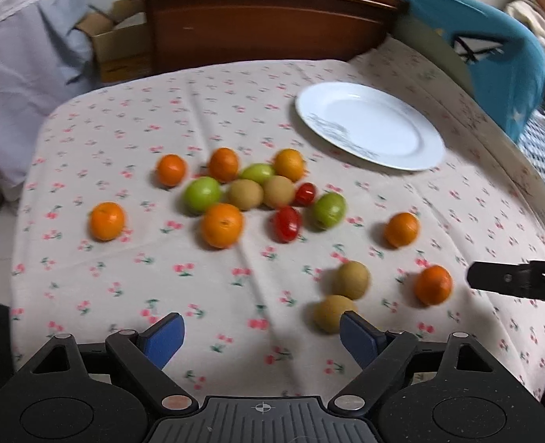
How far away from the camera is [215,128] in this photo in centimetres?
32.5

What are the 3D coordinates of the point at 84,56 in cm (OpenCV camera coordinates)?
(-40.0, -37.0, 47.0)

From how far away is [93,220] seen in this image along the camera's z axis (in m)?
0.21

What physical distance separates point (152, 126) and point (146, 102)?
66 mm

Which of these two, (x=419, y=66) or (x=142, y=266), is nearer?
(x=142, y=266)

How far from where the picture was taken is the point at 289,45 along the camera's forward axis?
47.7 centimetres

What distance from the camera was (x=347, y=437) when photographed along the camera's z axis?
4.6cm

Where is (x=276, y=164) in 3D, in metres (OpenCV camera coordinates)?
(0.003, -0.051, 0.262)

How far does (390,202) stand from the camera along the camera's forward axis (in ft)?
0.91

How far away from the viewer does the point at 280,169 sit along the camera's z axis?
26.0cm

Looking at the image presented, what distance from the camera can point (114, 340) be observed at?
85mm

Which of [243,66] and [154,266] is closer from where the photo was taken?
[154,266]

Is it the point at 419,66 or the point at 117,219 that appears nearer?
the point at 117,219

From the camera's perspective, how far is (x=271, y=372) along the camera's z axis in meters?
0.17

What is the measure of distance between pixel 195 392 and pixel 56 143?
33.9 centimetres

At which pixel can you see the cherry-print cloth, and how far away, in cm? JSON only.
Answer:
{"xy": [192, 107], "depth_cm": 35.1}

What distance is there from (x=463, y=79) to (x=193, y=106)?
1.288 ft

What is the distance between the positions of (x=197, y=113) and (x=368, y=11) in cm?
38.8
